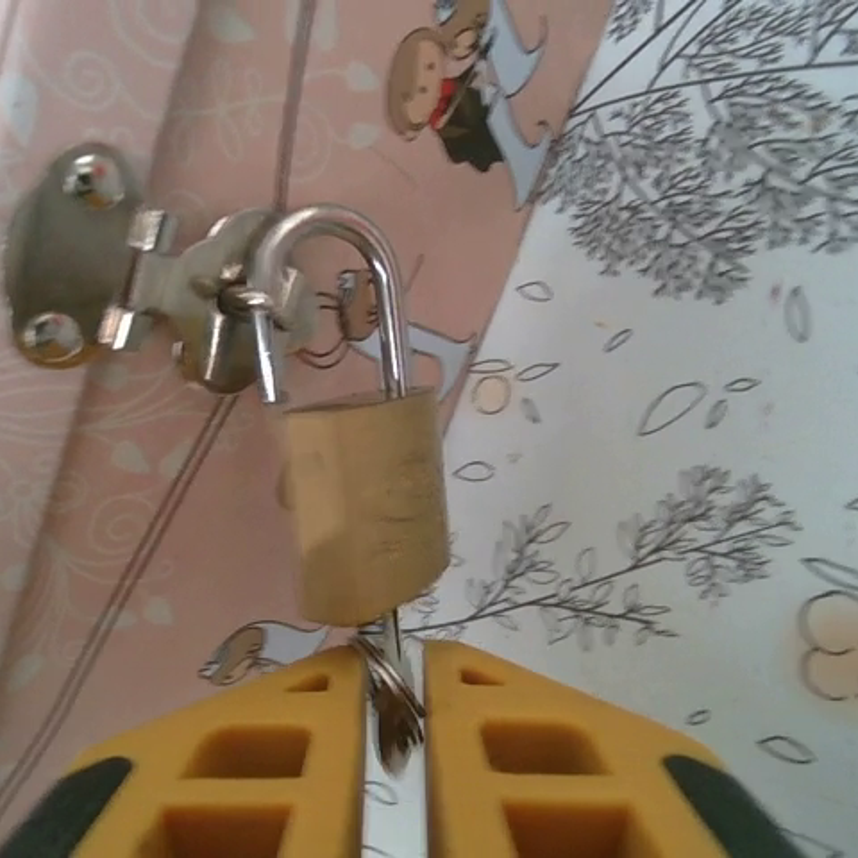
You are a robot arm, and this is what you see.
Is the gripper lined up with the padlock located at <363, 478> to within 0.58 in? no
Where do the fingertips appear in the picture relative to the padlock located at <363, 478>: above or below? below
